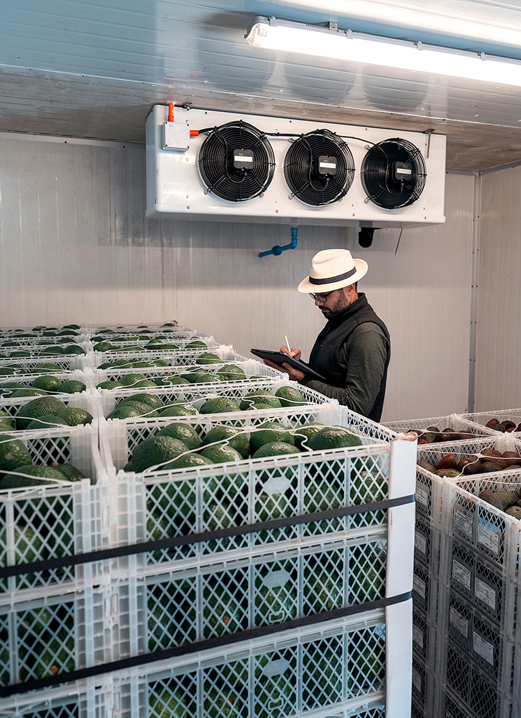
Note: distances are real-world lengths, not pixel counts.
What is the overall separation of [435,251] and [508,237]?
64 cm

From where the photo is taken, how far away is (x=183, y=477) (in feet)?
3.59

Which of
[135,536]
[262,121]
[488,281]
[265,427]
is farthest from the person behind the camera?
[488,281]

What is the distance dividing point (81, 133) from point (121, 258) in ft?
3.04

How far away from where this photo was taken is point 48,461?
4.66 feet

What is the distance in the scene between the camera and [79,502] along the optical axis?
1026 mm

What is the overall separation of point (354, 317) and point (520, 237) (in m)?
2.91

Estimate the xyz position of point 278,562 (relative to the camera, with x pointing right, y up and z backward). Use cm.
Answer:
(4, -44, -120)

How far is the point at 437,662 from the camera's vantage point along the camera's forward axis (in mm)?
2242

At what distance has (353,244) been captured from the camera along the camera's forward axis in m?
4.90

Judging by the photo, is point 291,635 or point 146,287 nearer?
point 291,635

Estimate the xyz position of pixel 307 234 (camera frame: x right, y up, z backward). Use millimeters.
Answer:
(402, 1067, -4742)

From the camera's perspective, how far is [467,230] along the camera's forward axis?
5.34m

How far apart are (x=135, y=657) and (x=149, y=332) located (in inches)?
98.7

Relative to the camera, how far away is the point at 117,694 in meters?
1.08

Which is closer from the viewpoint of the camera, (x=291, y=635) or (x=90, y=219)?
(x=291, y=635)

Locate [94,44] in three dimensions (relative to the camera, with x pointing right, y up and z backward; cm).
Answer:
(-77, 147, -258)

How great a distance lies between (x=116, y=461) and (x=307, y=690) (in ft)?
2.30

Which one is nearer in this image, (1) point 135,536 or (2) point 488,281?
(1) point 135,536

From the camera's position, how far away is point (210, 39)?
8.30 feet

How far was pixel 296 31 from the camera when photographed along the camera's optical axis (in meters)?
2.27

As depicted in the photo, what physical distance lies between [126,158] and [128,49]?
1.58 m

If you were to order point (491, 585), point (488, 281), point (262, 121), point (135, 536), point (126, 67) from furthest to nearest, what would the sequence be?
point (488, 281)
point (262, 121)
point (126, 67)
point (491, 585)
point (135, 536)
